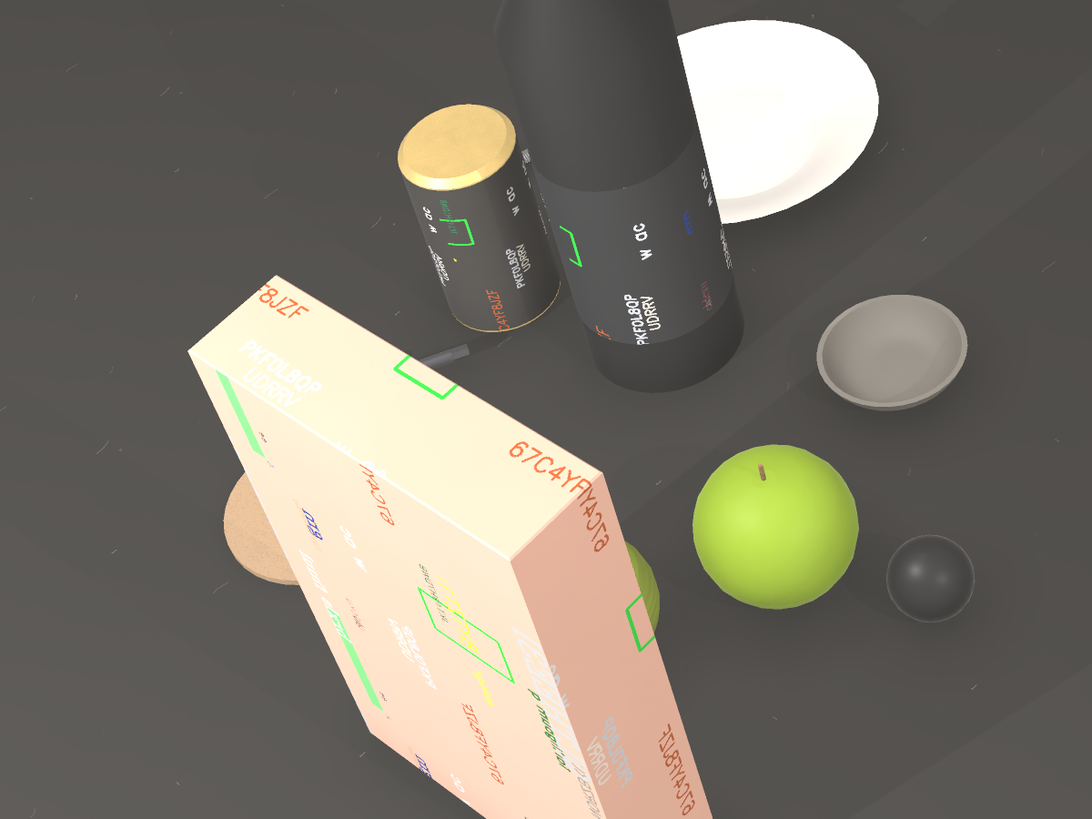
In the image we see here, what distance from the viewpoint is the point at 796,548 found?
4.069ft

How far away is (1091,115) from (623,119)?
1.146 ft

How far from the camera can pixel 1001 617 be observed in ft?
4.135

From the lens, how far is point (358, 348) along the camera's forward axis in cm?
106.4

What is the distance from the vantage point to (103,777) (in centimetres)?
131.7

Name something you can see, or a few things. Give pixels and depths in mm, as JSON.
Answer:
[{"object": "ball", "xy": [930, 578], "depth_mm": 1237}, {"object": "bowl", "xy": [892, 352], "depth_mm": 1384}]

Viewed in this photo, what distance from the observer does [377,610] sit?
1.143 metres

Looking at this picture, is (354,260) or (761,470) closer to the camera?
(761,470)

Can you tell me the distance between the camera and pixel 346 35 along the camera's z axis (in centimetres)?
167.2

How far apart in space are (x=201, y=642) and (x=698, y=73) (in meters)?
0.470

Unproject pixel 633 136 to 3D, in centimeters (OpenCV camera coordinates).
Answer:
(4.3, -13.5, 127.0)

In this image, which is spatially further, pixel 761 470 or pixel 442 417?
pixel 761 470

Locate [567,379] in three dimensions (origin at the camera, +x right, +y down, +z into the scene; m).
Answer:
(0.012, -0.016, 1.428)

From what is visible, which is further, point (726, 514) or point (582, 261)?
point (582, 261)

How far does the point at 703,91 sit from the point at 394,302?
23.1 centimetres

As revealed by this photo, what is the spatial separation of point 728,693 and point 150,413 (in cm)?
40.9

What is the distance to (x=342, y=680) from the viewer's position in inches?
52.14

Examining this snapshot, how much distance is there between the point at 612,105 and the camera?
1.252 m
